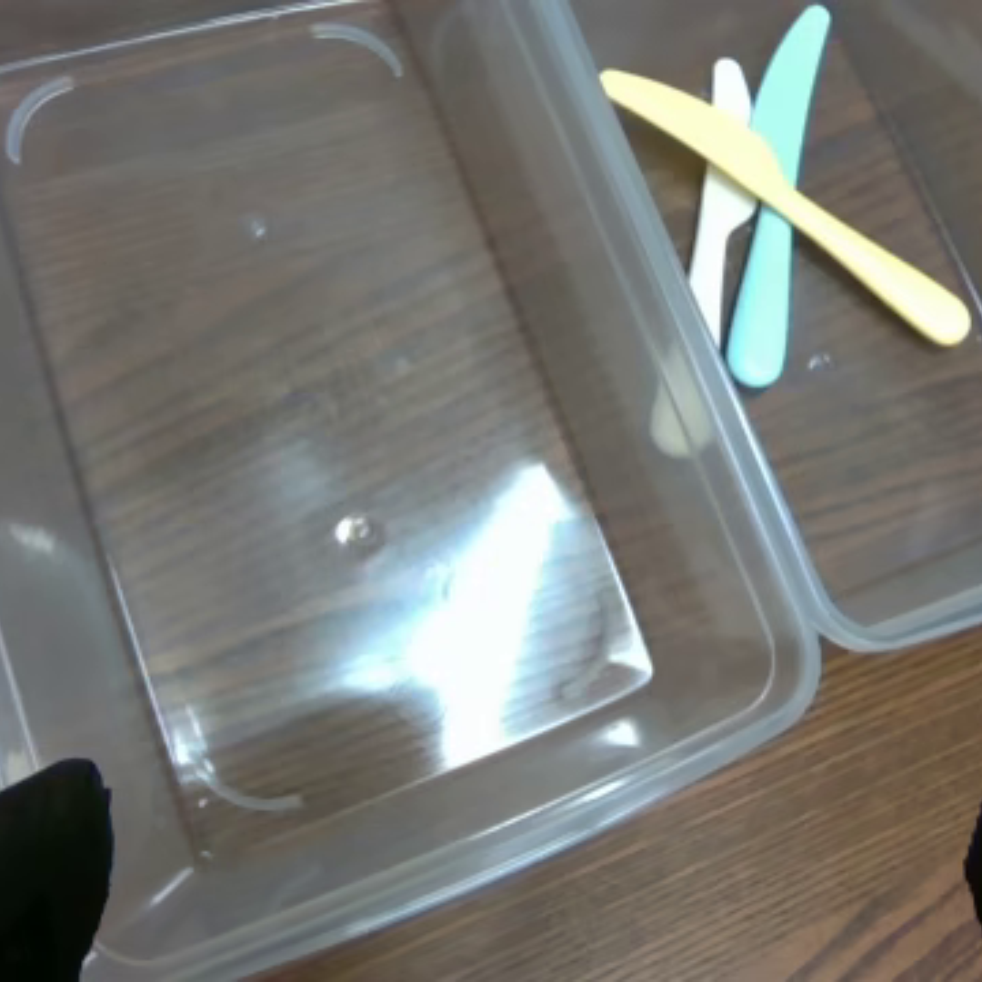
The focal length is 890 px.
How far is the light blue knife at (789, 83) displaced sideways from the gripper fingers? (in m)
0.099 meters to the right or so.
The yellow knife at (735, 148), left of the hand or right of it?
Right, judging by the image.
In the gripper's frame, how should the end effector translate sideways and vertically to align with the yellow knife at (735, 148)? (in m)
It's 0.074 meters to the right and 0.041 meters up.
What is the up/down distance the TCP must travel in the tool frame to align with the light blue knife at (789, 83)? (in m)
Just 0.064 meters up.
